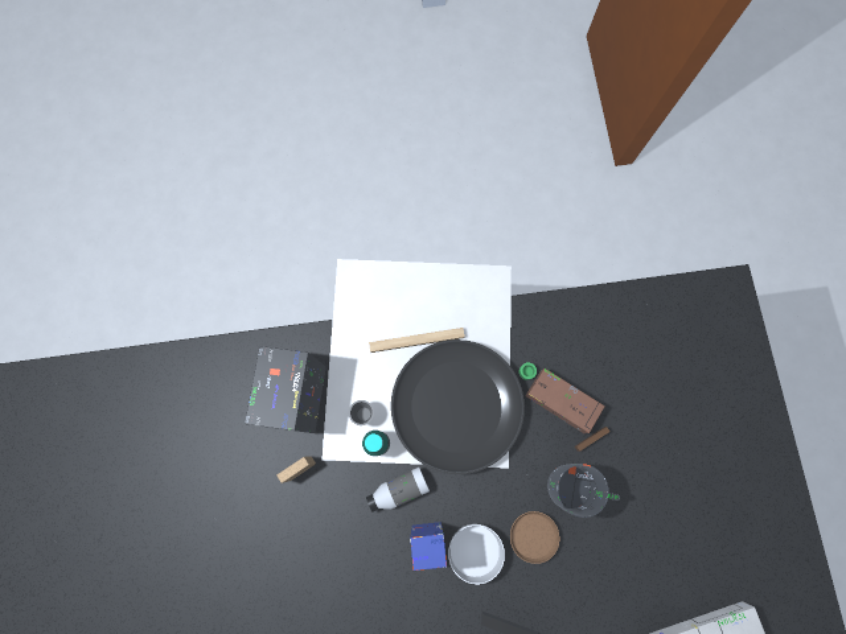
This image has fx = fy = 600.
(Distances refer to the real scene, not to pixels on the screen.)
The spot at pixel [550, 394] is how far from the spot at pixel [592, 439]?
11.6 cm
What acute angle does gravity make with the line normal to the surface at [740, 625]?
0 deg
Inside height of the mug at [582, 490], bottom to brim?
9.6 cm
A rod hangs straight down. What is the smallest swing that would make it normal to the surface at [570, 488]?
0 deg
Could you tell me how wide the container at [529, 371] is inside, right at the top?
2.3 cm
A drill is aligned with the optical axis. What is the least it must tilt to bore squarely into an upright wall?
78 deg
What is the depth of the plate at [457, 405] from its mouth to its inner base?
3.0 cm
